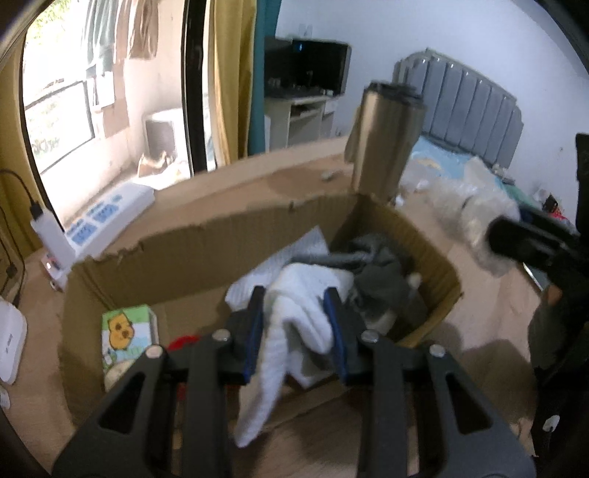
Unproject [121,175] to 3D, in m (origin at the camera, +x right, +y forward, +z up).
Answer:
(-1.753, 1.749, 0.641)

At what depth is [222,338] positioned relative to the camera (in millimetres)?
74

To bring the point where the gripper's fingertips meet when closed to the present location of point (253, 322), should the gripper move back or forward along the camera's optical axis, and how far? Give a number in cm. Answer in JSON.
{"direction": "back", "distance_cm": 4.6}

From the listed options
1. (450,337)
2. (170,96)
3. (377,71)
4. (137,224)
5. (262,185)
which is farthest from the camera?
(170,96)

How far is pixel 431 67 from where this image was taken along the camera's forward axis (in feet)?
3.996

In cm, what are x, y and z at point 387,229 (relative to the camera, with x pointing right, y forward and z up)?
(8.3, 18.8, 0.7)

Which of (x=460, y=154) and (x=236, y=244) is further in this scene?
(x=460, y=154)

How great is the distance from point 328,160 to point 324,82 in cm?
142.7

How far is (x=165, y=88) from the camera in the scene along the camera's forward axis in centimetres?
169.1

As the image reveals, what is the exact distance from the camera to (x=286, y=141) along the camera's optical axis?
1.135m

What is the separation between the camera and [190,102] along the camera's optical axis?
856 millimetres

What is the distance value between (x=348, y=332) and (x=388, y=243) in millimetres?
123

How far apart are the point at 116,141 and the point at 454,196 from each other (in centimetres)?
248.0

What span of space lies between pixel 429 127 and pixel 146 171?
264.9 cm

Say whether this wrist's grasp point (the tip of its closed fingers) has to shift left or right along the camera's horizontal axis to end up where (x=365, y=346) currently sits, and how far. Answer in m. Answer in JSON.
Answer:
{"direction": "right", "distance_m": 0.026}

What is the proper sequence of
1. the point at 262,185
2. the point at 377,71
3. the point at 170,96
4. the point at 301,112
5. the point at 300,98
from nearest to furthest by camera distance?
the point at 262,185 → the point at 300,98 → the point at 301,112 → the point at 377,71 → the point at 170,96

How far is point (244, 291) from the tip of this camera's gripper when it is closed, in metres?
0.056

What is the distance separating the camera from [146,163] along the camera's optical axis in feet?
5.699

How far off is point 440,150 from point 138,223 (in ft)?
6.239

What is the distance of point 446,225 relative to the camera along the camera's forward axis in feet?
0.346

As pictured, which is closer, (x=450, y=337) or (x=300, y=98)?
(x=450, y=337)

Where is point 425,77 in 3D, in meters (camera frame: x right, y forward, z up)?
(1.122, 1.306, 1.363)

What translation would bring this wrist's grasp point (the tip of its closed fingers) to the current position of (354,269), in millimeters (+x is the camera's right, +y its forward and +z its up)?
(48, 38, 10)

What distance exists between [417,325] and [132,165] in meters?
2.578

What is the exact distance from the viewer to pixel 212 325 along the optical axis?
0.160 m

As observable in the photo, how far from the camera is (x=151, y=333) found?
0.408ft
